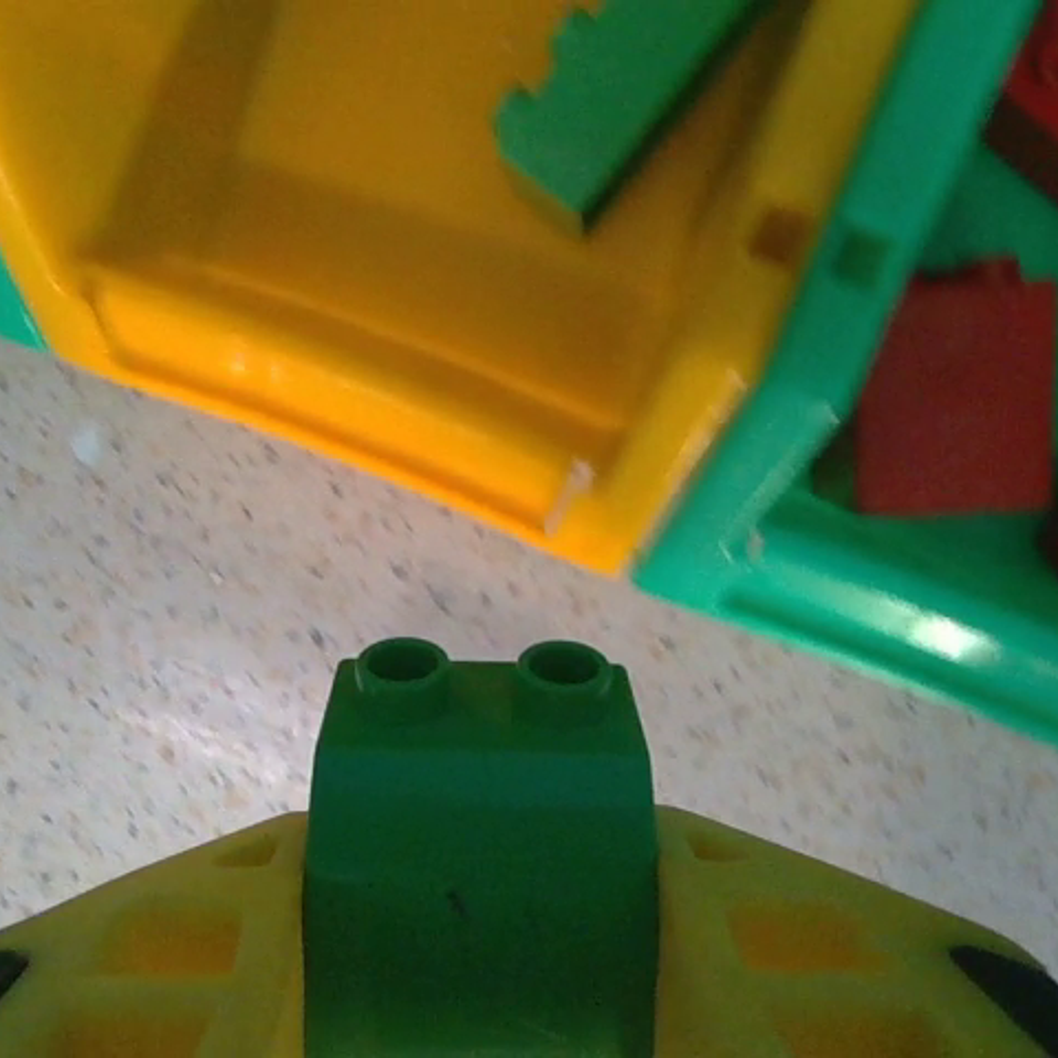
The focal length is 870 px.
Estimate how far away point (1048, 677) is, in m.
0.14
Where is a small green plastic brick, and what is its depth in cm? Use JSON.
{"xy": [481, 860], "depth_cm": 7.9}
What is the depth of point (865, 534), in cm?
15.3
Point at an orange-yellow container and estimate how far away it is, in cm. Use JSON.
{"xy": [252, 203], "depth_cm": 18.5}
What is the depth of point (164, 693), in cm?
21.6
